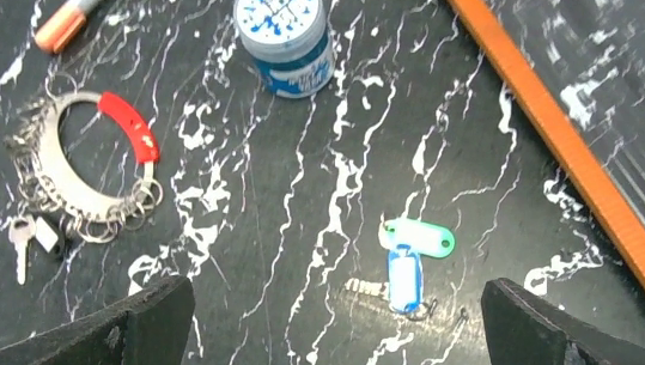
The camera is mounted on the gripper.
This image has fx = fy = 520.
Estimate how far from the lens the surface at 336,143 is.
16.1 in

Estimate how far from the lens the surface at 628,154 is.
14.4 in

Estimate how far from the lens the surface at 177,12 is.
19.0 in

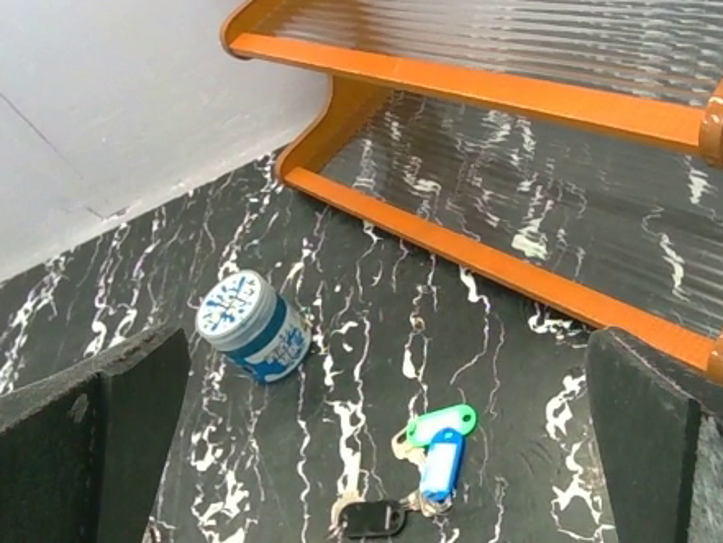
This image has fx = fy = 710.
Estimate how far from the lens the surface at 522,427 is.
17.3 in

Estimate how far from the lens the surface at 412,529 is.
17.2 in

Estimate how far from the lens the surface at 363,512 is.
18.1 in

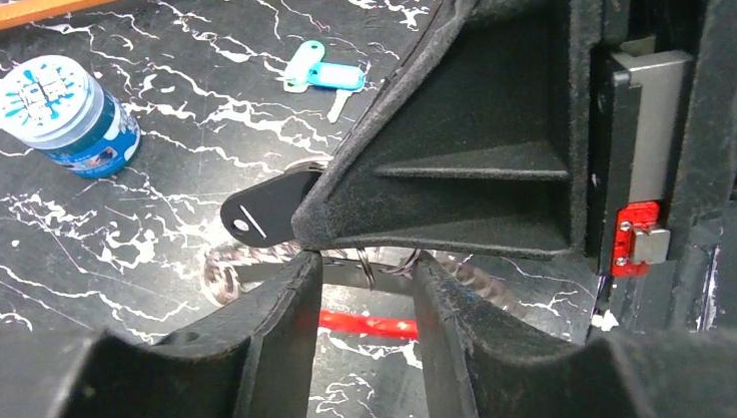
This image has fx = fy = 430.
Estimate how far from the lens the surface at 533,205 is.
4.5 in

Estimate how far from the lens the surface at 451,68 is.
3.9 in

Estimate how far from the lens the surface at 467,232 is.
4.6 in

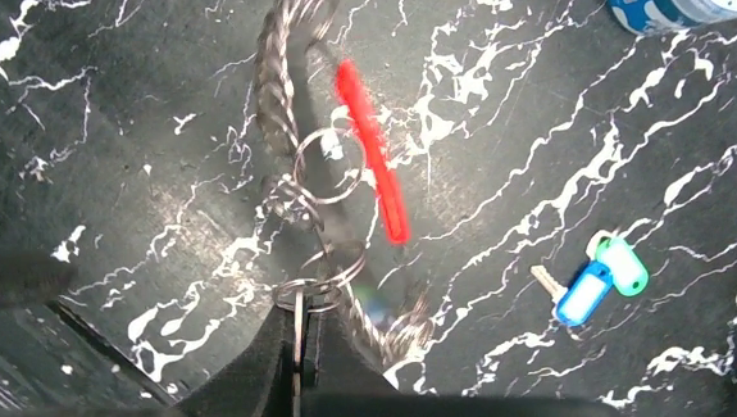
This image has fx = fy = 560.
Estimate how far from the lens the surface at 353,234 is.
13.8 in

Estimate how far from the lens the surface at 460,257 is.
14.4 in

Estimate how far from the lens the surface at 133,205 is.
12.8 in

